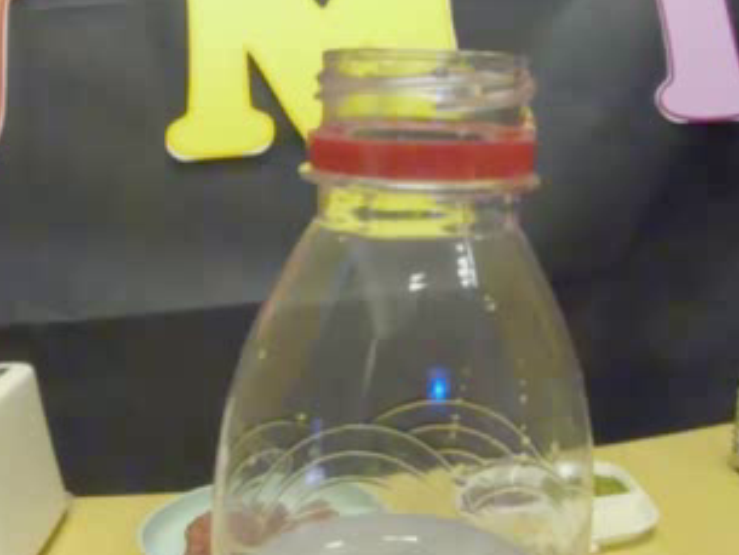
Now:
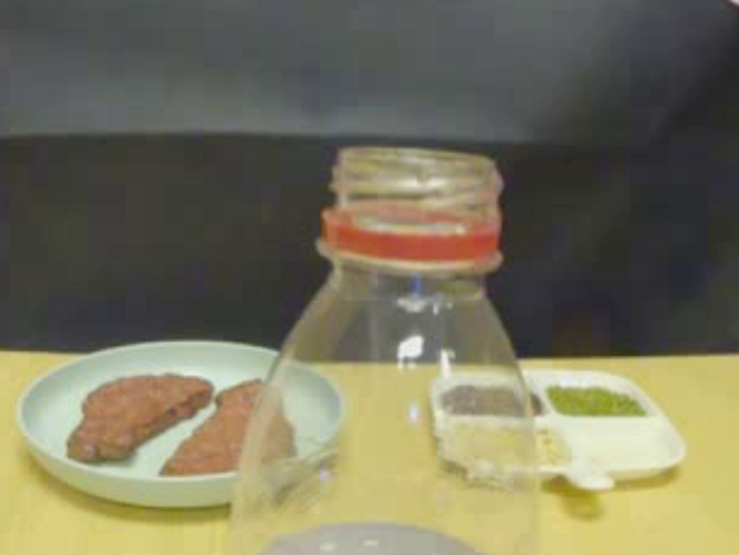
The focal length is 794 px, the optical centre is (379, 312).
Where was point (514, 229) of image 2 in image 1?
hidden
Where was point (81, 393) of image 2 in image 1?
[183, 523]
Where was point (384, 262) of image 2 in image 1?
moved
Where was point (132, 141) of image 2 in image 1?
[185, 312]
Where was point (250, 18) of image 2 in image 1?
[266, 200]
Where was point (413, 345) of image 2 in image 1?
moved
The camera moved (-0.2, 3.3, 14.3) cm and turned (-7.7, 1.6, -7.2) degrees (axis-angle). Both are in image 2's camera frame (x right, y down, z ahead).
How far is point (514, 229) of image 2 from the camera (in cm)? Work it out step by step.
In image 1: hidden, so can't triangulate
Depth ≈ 73.0 cm
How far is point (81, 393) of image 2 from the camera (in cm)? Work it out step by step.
In image 1: (183, 523)
Lens distortion: too large to triangulate
Depth ≈ 48.3 cm
